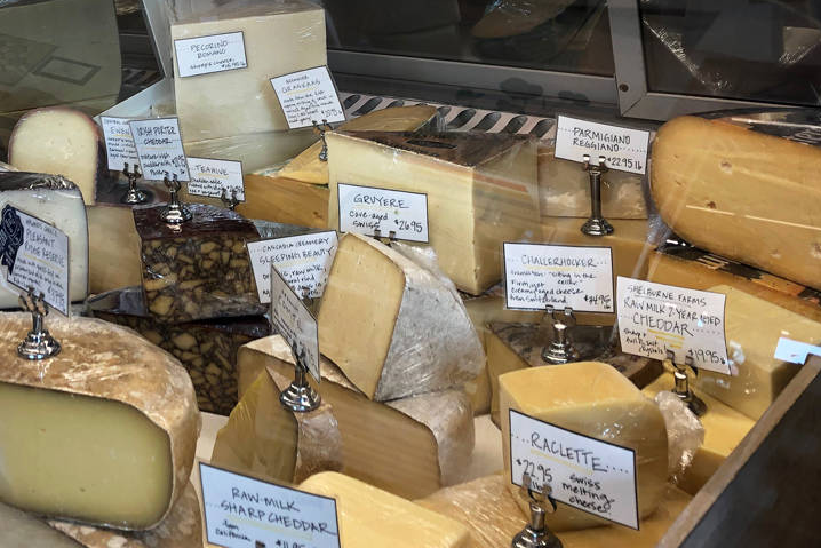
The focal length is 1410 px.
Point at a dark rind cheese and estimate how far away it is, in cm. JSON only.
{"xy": [197, 264], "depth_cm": 111.1}
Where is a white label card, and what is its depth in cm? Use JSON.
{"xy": [575, 469], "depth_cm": 84.7}
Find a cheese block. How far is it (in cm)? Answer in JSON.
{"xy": [64, 418], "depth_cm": 92.5}
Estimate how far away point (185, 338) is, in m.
1.108
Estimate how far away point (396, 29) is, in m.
1.290
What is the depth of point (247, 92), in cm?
128.4
